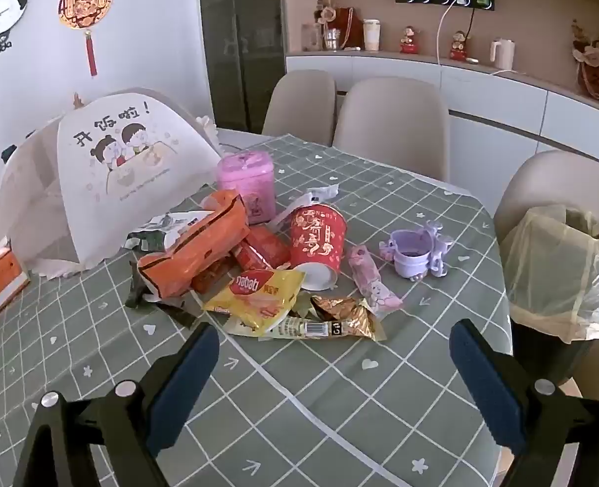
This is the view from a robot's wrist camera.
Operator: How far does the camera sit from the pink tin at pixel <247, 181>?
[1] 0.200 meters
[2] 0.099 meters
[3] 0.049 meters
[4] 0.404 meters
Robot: 4
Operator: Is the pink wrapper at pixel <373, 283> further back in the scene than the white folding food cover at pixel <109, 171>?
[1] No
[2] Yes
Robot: 1
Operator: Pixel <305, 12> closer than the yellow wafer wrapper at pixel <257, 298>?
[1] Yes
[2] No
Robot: 2
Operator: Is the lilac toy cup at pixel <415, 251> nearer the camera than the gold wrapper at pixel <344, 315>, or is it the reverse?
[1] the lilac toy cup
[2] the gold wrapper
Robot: 2
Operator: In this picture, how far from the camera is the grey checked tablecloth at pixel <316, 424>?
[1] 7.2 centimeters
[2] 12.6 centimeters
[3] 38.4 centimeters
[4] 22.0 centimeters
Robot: 4
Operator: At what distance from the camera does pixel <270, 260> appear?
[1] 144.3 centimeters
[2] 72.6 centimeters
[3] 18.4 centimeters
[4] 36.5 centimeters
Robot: 4
